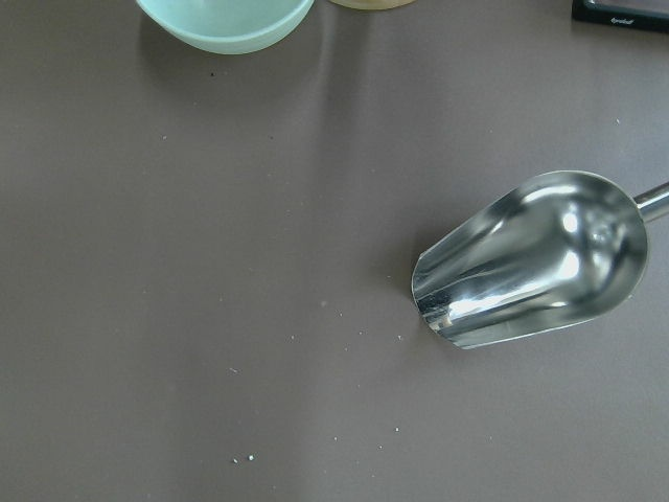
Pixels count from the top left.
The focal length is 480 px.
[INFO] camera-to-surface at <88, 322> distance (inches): 13
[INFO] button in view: No
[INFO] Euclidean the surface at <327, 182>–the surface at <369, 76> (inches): 3
